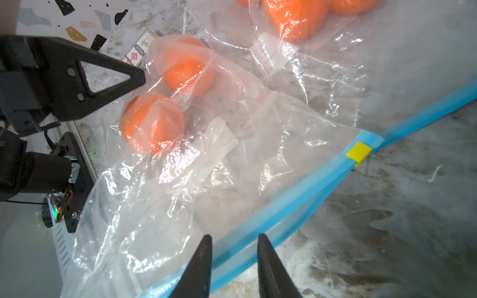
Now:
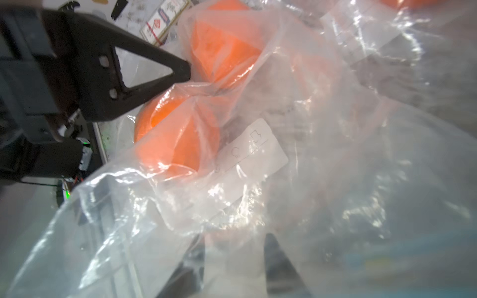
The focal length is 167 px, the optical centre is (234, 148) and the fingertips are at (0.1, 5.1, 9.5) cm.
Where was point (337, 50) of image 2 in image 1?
[261, 67]
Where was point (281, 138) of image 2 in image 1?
[233, 128]
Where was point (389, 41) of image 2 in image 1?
[288, 60]
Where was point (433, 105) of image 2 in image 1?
[314, 95]
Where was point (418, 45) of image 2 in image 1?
[303, 62]
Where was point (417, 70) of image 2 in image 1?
[305, 76]
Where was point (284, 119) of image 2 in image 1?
[234, 115]
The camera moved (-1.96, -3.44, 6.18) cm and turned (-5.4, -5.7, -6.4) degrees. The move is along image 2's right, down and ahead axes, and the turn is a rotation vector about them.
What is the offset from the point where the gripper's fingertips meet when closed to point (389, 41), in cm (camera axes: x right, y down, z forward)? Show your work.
Same point in image 1: (288, 60)
Lens distortion: small
Without the rotation = (288, 60) rotated by (5.4, 5.7, 6.4) degrees = (322, 43)
Parallax in x = 322 − 389 = -67 px
Pixels from centre = 322 − 234 = 88 px
Depth = (focal length × move right − pixels from centre × move ahead) / parallax = (167 × (-1.96) − 88 × 6.18) / (-67) = (-327.32 − 543.84) / (-67) = -871.16 / (-67) = 13.0 cm
Right of the camera ≈ 12.0 cm
Down from the camera ≈ -7.7 cm
Offset = (right, down, depth) − fingertips = (12.0, -7.7, 13.0) − (0.1, 5.1, 9.5) = (11.9, -12.8, 3.5) cm
Between the fingers? no
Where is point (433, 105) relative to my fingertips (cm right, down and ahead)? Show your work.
Same point in image 1: (314, 95)
Lens distortion: small
Without the rotation = (314, 95) rotated by (5.4, 5.7, 6.4) degrees = (346, 85)
Parallax in x = 346 − 433 = -87 px
Pixels from centre = 346 − 234 = 112 px
Depth = (focal length × move right − pixels from centre × move ahead) / parallax = (167 × (-1.96) − 112 × 6.18) / (-87) = (-327.32 − 692.16) / (-87) = -1019.48 / (-87) = 11.7 cm
Right of the camera ≈ 13.9 cm
Down from the camera ≈ -2.8 cm
Offset = (right, down, depth) − fingertips = (13.9, -2.8, 11.7) − (0.1, 5.1, 9.5) = (13.8, -7.9, 2.2) cm
Between the fingers? no
